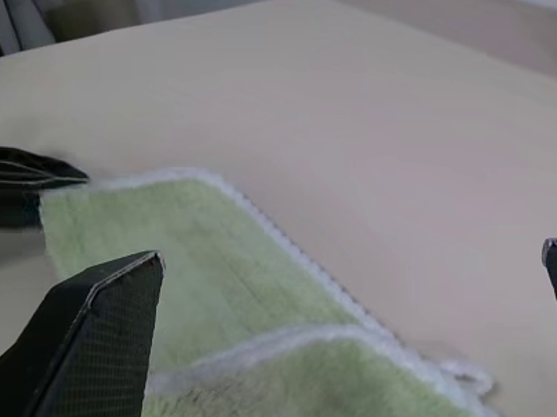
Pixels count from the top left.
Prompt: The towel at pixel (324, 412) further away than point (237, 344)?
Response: no

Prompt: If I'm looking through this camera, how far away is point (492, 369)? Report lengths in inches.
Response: approximately 8.9 inches

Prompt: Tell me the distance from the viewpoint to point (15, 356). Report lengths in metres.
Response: approximately 0.063 metres

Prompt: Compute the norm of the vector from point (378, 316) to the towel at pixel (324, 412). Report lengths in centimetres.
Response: approximately 6.3 centimetres

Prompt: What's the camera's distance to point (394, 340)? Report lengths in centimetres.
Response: approximately 24.6 centimetres

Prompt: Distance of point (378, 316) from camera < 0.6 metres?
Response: yes

